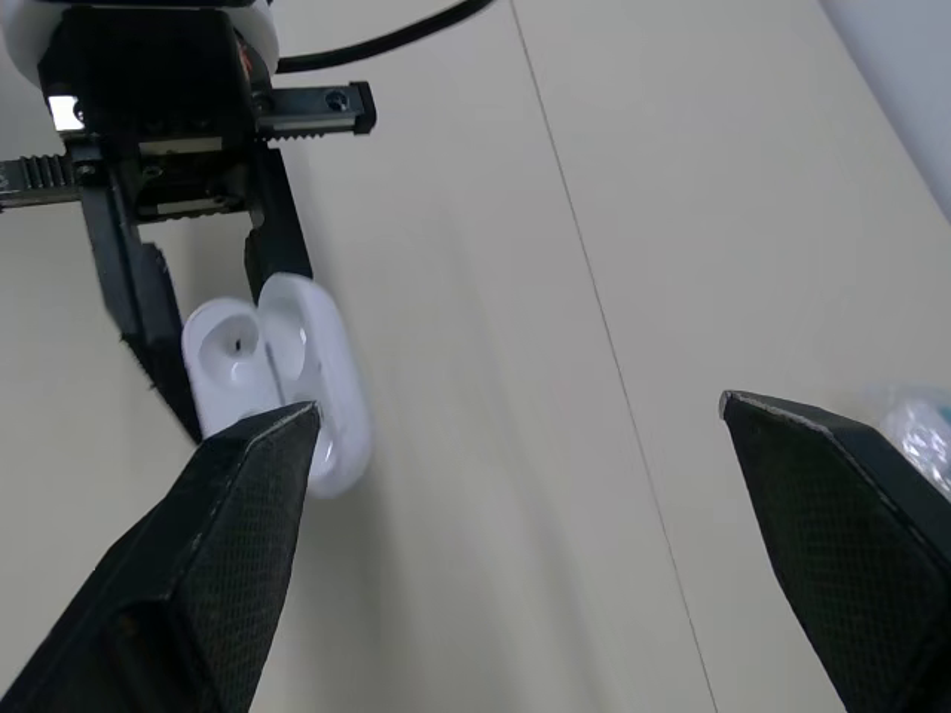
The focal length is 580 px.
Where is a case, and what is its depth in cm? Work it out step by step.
Position in the image: (281, 379)
Edge pixels: (199, 417), (357, 369)
Apparent size = sqrt((357 - 199)^2 + (417 - 369)^2) = 165 px
Actual size ≈ 3.6 cm
Depth = focal length * actual size / apparent size = 580 * 3.6 / 165 = 12.7 cm
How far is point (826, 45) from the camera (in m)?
0.542
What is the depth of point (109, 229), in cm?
13.6
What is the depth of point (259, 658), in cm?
7.3
